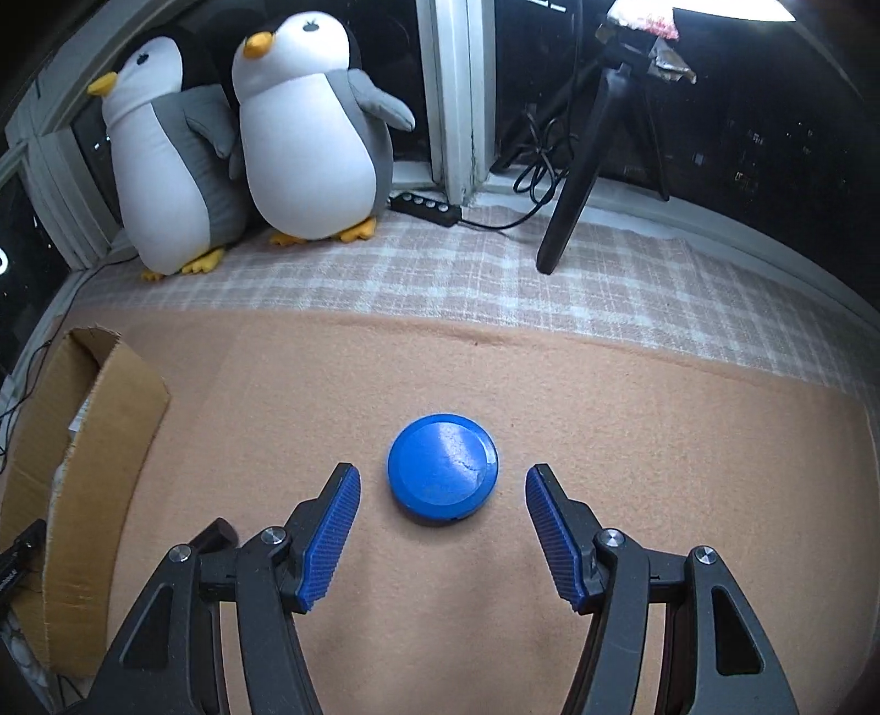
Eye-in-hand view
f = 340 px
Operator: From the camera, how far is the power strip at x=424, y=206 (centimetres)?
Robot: That's 26.6 centimetres.
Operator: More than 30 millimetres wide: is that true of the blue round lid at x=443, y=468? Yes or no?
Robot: yes
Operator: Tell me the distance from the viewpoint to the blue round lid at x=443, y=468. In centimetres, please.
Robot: About 14.4 centimetres.
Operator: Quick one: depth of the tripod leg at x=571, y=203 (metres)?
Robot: I'd say 0.191 metres.
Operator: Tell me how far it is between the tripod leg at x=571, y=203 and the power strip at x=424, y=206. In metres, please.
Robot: approx 0.130 metres
